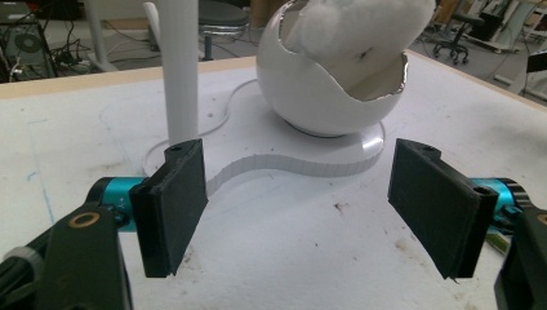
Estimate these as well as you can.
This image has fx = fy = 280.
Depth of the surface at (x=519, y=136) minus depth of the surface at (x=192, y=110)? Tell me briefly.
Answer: 0.206 m.
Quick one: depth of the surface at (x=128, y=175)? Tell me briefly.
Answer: The camera is 0.206 m from the surface at (x=128, y=175).
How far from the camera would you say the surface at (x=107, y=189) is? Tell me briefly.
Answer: Close to 0.078 m.
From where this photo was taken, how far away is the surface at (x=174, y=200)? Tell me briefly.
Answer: Around 0.078 m.
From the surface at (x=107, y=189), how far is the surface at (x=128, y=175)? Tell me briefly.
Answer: Around 0.141 m, point to point.
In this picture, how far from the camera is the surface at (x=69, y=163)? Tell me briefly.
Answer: It's about 0.205 m away.
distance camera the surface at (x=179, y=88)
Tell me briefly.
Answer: Around 0.167 m.
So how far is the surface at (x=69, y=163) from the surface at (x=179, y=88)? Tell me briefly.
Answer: I get 0.112 m.
